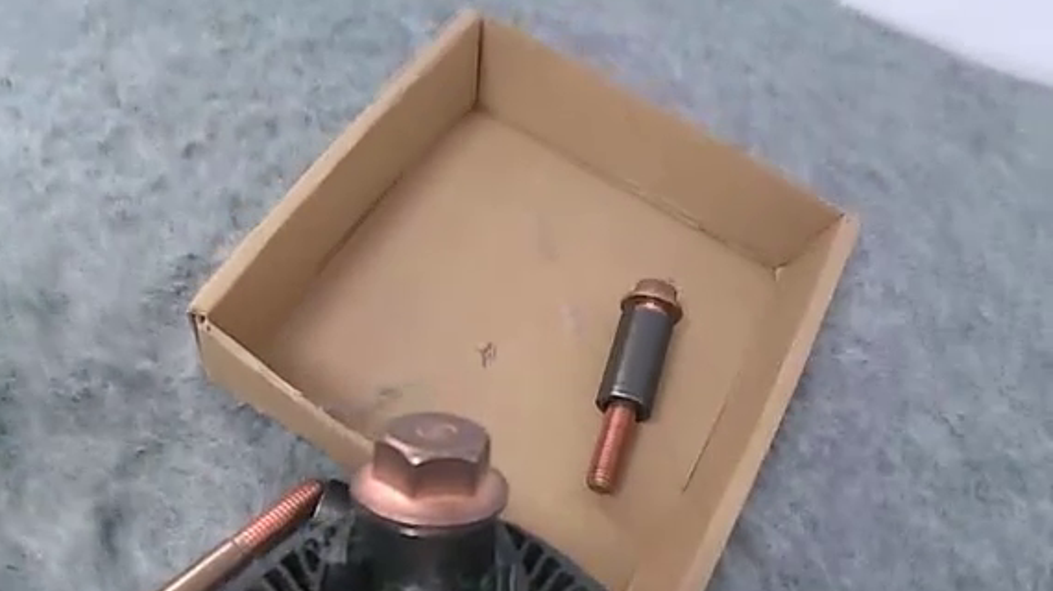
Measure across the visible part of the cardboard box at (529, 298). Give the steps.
Actual span ≈ 15.7 cm
Endpoints: (297, 181), (776, 422)
Span in the image = sqrt((776 - 297)^2 + (422 - 181)^2) = 536 px
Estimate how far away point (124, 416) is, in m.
0.26
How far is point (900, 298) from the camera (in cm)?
31.5
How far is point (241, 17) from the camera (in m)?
0.33
